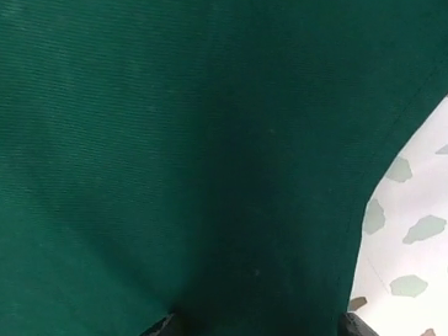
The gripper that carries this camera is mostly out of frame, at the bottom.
which way to nudge the arm for the green cloth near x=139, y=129, left or right
A. right
B. left
B.
The green cloth: how far in front of the fingers, along the direction the hand points? [millimeters] Roughly is fine.
19 mm
